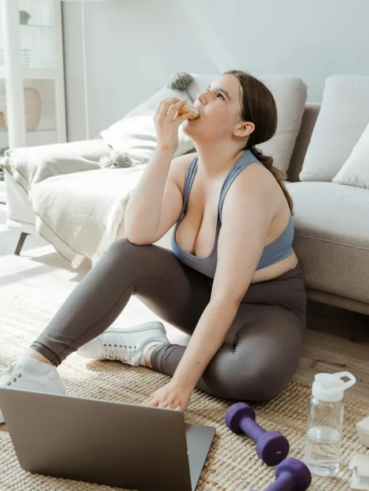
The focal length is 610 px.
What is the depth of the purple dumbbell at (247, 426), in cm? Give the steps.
Edges: (230, 407), (284, 459)
Actual size ≈ 15.7 cm
Size in pixels = √((284 − 230)² + (459 − 407)²) = 75 px
Distance = focal length × actual size / size in pixels = 610 × 15.7 / 75 = 127.7 cm
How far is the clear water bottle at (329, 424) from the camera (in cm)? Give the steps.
Edges: (336, 372), (316, 475)
Actual size ≈ 21.1 cm
Size in pixels = √((336 − 316)² + (475 − 372)²) = 105 px
Distance = focal length × actual size / size in pixels = 610 × 21.1 / 105 = 122.6 cm
